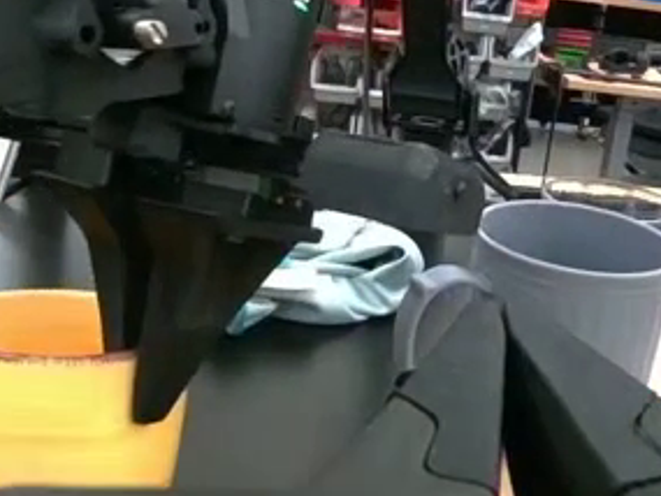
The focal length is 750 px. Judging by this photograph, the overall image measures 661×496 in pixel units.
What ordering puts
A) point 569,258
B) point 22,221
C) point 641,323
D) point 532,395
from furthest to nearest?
point 22,221
point 569,258
point 641,323
point 532,395

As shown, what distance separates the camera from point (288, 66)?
0.229 meters

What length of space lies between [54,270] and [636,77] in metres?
2.219

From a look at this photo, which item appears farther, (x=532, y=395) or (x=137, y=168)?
(x=137, y=168)

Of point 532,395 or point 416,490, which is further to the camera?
point 532,395

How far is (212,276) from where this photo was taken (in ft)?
0.769

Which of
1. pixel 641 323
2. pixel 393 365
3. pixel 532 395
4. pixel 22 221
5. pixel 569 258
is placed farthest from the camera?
pixel 22 221

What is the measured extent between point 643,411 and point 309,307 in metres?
0.415

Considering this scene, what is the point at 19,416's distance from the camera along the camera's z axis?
0.231 m

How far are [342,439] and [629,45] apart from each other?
2.566 m

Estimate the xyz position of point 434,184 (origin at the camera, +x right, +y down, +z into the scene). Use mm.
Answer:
(28, -17, 194)

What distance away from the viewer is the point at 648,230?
1.026 ft

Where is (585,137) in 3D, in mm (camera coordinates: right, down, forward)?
(1206, -519, 3412)

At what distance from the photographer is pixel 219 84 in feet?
0.696

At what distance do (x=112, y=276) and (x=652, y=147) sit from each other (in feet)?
9.422

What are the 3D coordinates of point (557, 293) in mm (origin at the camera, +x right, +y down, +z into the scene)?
(83, 16, 266)

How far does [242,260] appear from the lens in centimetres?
24.2

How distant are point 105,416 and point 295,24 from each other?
0.432ft

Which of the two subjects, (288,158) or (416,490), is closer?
(416,490)

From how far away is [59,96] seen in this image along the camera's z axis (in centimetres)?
18.2

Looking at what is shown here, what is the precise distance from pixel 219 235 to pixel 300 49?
2.46 inches

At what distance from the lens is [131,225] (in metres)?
0.240

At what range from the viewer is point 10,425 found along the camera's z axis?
23.2 cm
